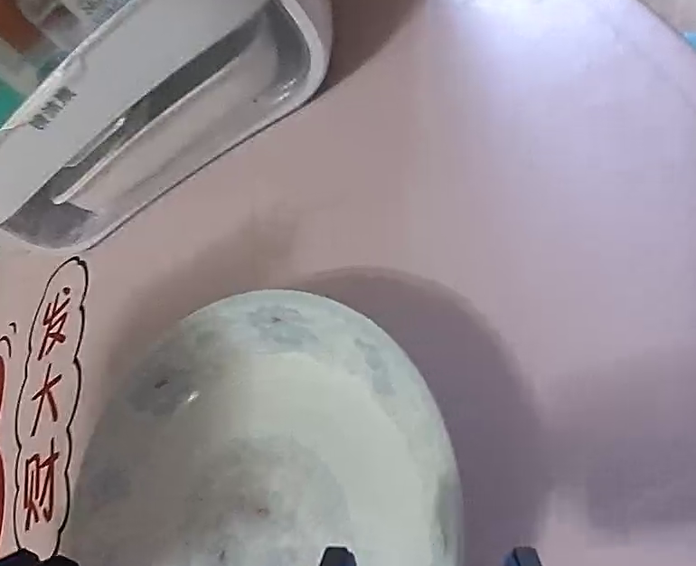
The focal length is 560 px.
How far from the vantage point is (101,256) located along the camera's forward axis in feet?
1.172

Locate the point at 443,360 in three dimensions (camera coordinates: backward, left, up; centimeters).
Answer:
(-18.6, -3.3, -2.6)

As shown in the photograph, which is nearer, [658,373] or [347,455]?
[658,373]

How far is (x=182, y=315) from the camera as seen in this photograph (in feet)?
0.901

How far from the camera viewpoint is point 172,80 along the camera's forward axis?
0.267m

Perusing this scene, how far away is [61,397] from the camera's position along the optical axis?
1.013 ft

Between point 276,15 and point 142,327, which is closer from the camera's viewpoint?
point 276,15

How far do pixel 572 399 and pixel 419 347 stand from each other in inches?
2.28

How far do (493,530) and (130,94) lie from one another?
258 mm

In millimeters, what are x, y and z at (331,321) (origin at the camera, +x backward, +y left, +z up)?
(-182, 5, -13)

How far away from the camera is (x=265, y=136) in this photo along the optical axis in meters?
0.316

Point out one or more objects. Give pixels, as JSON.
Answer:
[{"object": "clear lid", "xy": [66, 42]}]

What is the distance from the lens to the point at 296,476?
18.4 cm

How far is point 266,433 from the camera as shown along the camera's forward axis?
0.655 ft

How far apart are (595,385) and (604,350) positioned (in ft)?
0.040

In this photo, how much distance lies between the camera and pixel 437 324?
0.640 feet

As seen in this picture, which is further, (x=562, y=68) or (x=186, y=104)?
(x=186, y=104)

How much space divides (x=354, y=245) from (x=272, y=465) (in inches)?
3.79
